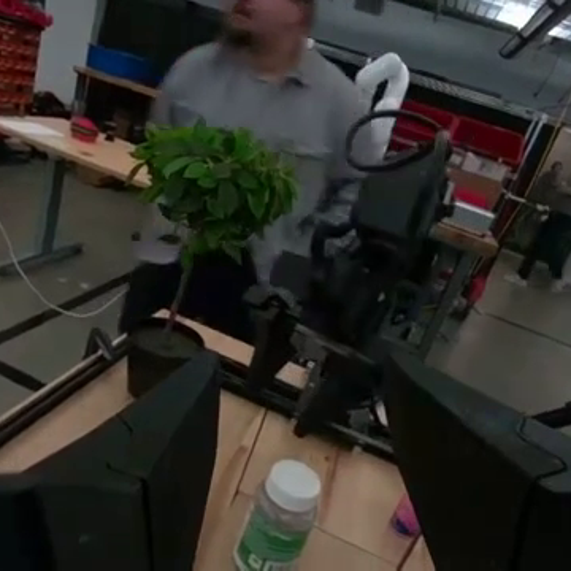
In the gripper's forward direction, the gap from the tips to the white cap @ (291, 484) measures 28.4 cm.
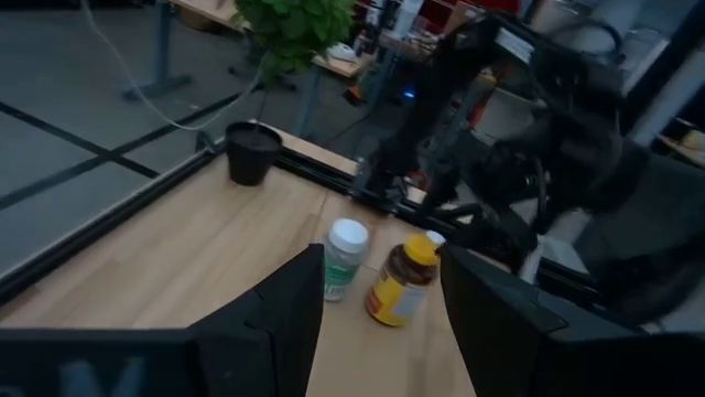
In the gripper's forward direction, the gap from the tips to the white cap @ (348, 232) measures 33.5 cm.
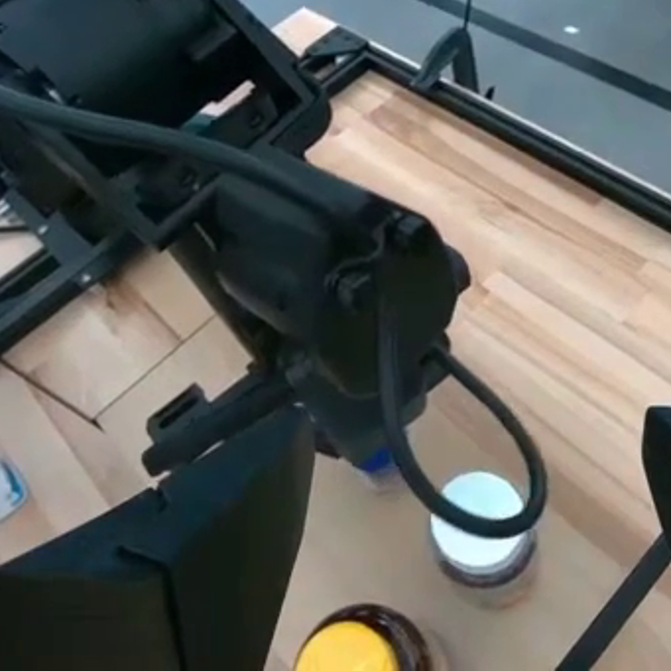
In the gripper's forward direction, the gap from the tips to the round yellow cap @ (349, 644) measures 12.8 cm.
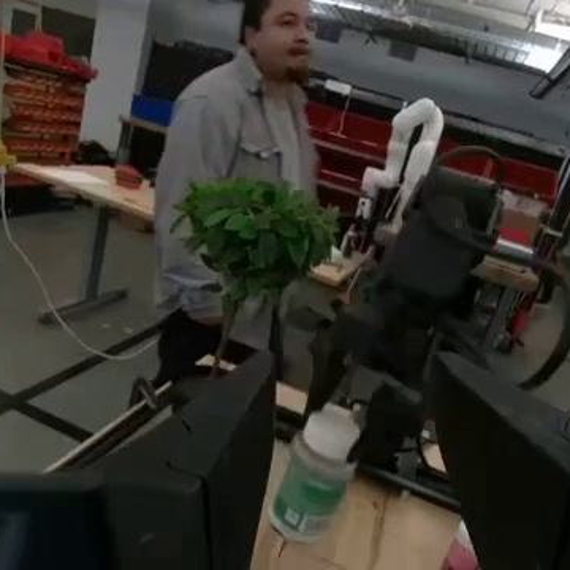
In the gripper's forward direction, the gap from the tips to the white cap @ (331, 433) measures 28.8 cm.
